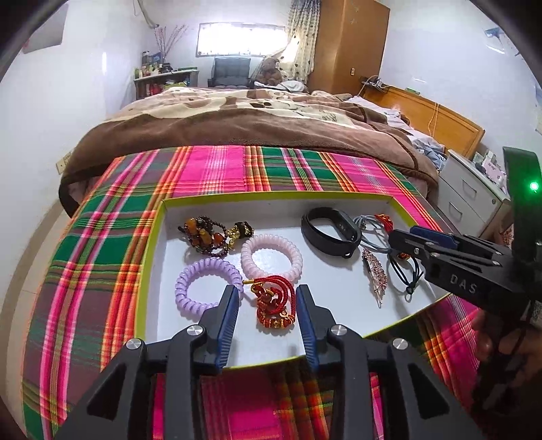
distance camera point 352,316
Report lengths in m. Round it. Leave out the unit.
0.15

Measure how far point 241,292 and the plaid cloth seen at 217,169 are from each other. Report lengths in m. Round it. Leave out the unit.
0.21

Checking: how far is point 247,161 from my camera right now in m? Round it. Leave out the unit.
0.32

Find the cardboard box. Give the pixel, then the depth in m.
not in view

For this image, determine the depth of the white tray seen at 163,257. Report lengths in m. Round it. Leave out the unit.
0.17

